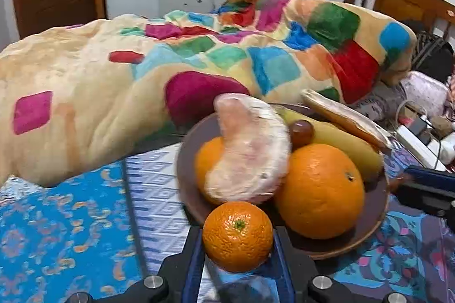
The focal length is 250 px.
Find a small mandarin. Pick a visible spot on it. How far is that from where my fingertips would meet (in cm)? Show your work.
Where the fingertips would meet: at (238, 236), depth ≈ 13.1 cm
Small mandarin: at (237, 237), depth ≈ 10.1 cm
Ahead = object depth − fingertip depth = 10.1 − 13.1 = -3.0 cm
Right of the fingertips ≈ -0.1 cm
Down from the fingertips ≈ -0.8 cm
Total distance = √(ahead² + right² + down²) = √((-3.0)² + (-0.1)² + (-0.8)²) = 3.1 cm
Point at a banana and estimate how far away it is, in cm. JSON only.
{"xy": [345, 141], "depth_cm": 18.9}
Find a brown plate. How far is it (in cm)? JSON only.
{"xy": [336, 248], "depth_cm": 16.1}
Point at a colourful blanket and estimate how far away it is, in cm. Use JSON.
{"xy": [156, 77], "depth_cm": 37.6}
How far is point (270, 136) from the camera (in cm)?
15.7
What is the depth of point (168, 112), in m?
0.383
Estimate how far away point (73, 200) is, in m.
0.201
